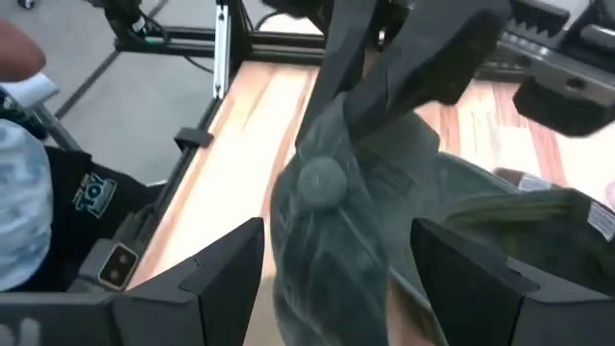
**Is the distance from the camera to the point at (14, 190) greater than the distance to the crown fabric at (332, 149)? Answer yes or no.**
yes

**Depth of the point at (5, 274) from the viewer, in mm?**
roughly 640 mm

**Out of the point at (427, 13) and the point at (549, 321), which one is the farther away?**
the point at (427, 13)

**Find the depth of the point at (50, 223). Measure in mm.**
roughly 726 mm

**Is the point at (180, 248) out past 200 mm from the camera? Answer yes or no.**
yes

